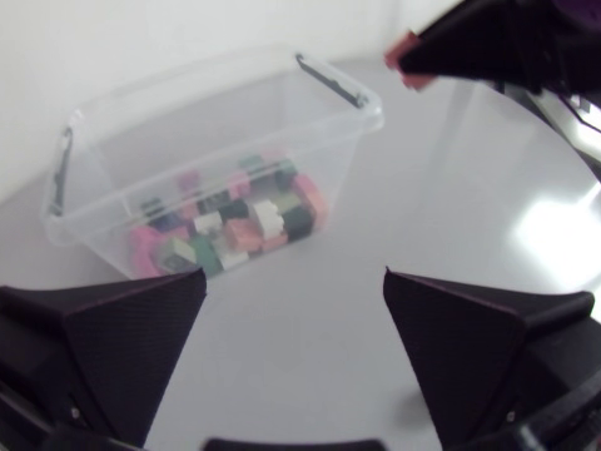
Prompt: Can you tell how far the surface at (236, 386) is from the camera?
Response: Roughly 0.241 metres

Prompt: Please tell me the depth of the surface at (93, 30) as seen from the camera.
Response: Roughly 0.303 metres

Prompt: I'm trying to figure out if the surface at (227, 35) or the surface at (385, 310) is closer to the camera. Which?
Response: The surface at (385, 310)

Prompt: From the camera, how far is the surface at (437, 419)?
Response: Roughly 0.064 metres

Prompt: What distance separates the surface at (456, 33) from the camera?
Response: Roughly 0.090 metres

Prompt: Tell me how far into the scene the surface at (202, 123) sits, measured from the camera.
Response: Roughly 0.315 metres

